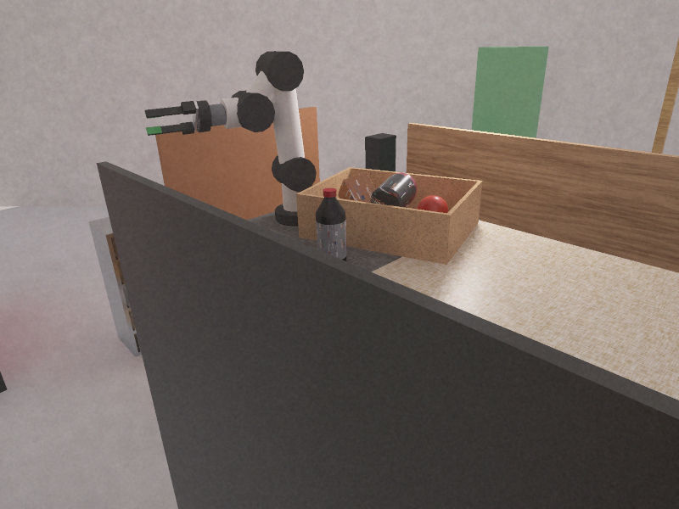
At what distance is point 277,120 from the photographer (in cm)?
126.1

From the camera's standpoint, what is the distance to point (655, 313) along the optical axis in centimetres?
89.0

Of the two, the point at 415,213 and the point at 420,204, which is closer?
the point at 415,213

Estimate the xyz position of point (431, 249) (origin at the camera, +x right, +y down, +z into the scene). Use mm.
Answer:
(211, -11, 1105)

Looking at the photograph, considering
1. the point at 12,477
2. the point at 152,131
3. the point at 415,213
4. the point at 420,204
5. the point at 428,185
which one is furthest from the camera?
the point at 12,477

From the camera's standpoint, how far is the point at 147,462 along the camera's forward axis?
5.756ft

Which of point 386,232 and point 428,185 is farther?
point 428,185

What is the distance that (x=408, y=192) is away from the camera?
1170 millimetres

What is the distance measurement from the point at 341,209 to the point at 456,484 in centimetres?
68.5

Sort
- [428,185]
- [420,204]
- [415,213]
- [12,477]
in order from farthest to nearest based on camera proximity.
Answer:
[12,477], [428,185], [420,204], [415,213]

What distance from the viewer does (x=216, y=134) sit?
149.0 cm

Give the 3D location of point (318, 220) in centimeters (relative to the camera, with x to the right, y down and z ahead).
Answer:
(-4.6, -7.5, 107.3)

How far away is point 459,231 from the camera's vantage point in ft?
3.794

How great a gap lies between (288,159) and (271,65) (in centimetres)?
24.1

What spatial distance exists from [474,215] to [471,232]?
46mm

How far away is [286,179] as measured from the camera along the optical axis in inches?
51.00

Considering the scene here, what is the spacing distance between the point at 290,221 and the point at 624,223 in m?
0.892

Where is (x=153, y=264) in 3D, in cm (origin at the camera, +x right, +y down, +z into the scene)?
(-36.9, 1.9, 95.4)

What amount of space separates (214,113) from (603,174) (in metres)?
1.016

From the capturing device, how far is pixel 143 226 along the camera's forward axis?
92.9 cm

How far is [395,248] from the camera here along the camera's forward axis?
1.151 meters

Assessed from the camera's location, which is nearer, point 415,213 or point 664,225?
point 415,213

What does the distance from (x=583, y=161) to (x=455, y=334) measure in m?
1.084
